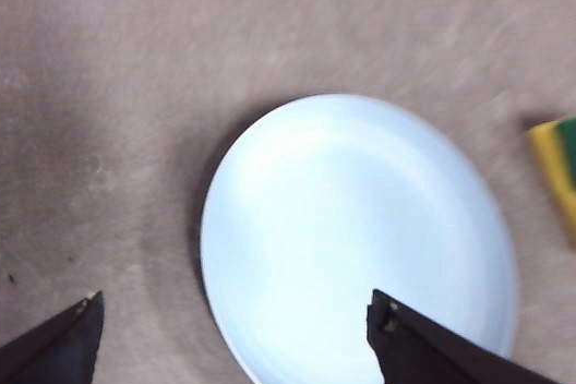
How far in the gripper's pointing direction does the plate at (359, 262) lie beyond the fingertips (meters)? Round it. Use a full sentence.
The plate at (359, 262) lies ahead of the gripper tips, along the gripper axis, by 0.16 meters.
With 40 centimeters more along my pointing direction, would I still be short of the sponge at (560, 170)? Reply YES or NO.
NO
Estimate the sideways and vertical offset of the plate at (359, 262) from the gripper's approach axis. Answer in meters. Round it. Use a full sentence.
To center the plate at (359, 262) on the tool axis, the gripper moves 0.07 meters right and 0.06 meters down.
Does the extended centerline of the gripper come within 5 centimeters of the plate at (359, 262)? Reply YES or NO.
NO
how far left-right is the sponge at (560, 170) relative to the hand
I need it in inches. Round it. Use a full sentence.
The left/right displacement of the sponge at (560, 170) relative to the tool tip is 9 inches right.
